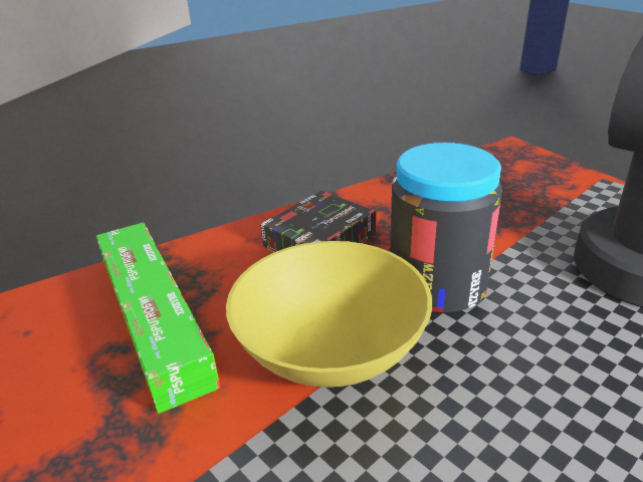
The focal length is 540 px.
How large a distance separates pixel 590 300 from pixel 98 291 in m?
0.426

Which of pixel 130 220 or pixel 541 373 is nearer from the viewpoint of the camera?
pixel 541 373

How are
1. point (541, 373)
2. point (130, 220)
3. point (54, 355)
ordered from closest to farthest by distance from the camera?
point (541, 373), point (54, 355), point (130, 220)

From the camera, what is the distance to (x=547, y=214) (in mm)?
567

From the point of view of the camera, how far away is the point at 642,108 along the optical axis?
1.255 feet

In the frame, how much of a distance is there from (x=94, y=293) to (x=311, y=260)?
20.2cm

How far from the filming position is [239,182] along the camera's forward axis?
2.173 metres

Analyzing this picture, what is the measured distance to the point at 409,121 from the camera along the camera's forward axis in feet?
8.745

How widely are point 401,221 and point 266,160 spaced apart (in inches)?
78.10

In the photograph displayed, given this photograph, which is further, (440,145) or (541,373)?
(440,145)

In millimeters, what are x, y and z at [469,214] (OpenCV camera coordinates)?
(106, -19, 385)

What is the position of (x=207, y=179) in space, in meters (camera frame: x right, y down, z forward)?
(-0.467, -0.253, 2.210)

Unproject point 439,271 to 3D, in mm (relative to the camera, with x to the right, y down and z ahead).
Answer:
(90, 23, 412)

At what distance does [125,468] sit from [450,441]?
203mm

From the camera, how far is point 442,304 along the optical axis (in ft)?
1.407

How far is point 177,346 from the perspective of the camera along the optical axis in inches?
14.67

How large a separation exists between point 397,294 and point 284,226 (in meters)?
0.145

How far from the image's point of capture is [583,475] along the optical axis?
31.5 cm

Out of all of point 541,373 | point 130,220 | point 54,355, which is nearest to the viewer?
point 541,373

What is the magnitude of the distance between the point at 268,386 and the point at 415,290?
0.421 ft

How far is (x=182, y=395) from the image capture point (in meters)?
0.370

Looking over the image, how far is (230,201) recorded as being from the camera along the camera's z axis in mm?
2039
